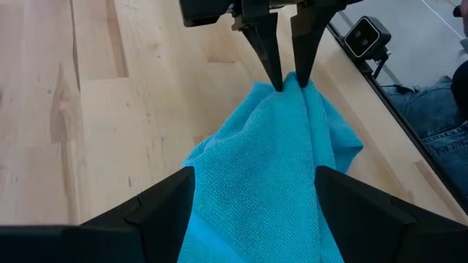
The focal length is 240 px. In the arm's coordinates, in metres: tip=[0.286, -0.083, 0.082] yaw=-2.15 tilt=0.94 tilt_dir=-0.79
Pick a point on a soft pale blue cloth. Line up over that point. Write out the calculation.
Soft pale blue cloth: at (257, 223)
Where the gripper would land: (228, 206)
Offset right in the image ~ 0.021 m
Offset up in the image ~ -0.008 m
Image right, in the arm's axes = (cos(yaw), sin(yaw)) = (cos(-2.15), sin(-2.15)) = (-0.547, -0.837)
Image up, in the arm's axes = (-sin(yaw), cos(yaw)) = (0.837, -0.547)
Move = offset right * image right + offset up * image up = 0.021 * (-0.547, -0.837) + (-0.008) * (0.837, -0.547) = (-0.018, -0.013) m
Target = tip + move = (0.286, -0.083) + (-0.018, -0.013) = (0.268, -0.096) m
Distance to move = sqrt((-0.018)**2 + (-0.013)**2) = 0.022 m
Lined up before moving (within 0.02 m)? 0.022 >= 0.02, so no
